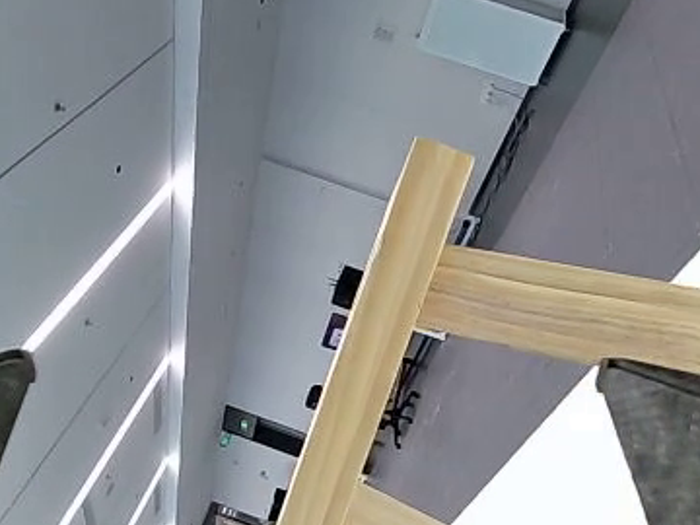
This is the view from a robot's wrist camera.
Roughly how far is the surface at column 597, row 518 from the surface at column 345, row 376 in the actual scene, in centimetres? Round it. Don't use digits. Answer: thirty-eight centimetres
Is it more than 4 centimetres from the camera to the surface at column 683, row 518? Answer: yes
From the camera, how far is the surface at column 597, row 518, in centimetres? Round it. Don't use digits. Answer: forty-four centimetres
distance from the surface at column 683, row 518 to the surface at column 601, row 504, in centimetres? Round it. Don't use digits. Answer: forty-two centimetres
